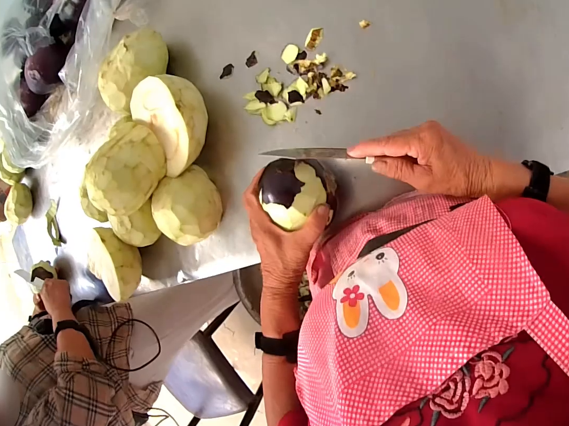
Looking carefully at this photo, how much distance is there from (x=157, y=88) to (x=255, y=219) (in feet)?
0.751

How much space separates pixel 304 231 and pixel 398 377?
198 mm

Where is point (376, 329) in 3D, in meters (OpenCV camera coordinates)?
(0.062, 0.083, 0.214)

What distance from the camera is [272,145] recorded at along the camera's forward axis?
1.518ft

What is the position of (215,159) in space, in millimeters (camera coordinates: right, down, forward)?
(-115, -84, 513)

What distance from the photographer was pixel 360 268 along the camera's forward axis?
0.261 m

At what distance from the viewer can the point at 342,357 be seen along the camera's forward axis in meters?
0.207

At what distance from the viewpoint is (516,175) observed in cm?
25.4

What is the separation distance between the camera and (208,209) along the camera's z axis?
0.464 m

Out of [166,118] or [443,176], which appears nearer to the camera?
[443,176]

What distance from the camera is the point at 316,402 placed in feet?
0.735

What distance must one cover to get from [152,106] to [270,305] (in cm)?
31.6

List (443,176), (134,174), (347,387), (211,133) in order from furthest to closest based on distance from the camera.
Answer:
1. (211,133)
2. (134,174)
3. (443,176)
4. (347,387)

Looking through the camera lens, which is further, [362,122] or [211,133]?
[211,133]

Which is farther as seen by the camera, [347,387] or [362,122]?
[362,122]

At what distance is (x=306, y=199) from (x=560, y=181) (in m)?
0.269

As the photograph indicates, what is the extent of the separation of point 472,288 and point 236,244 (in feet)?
1.252

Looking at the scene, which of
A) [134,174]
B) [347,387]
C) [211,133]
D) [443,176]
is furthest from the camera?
[211,133]

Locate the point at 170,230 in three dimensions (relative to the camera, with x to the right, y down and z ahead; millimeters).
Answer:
(-172, 24, 461)

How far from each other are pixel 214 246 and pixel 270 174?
0.225m

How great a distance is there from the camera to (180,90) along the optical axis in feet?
1.336

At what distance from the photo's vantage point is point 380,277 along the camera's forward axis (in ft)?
0.789

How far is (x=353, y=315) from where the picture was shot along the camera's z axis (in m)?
0.230
